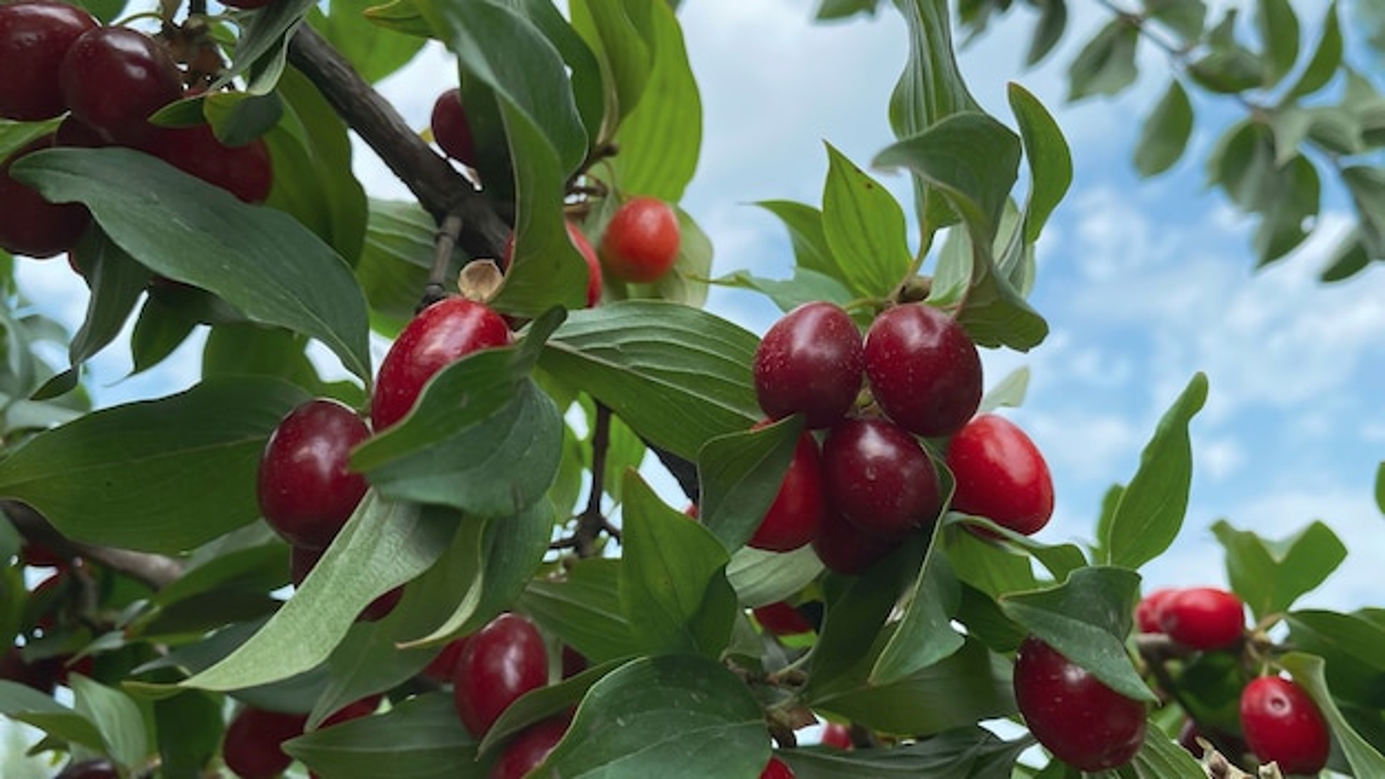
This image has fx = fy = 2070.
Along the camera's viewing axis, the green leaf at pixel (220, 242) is 26.6cm out.
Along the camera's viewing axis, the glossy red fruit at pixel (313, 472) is 25.5cm out.
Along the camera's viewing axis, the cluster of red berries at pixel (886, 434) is 26.5cm out.
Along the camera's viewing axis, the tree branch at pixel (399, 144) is 31.2cm out.
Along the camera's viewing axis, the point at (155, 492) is 28.4cm out.
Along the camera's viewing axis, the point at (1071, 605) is 25.4cm out.
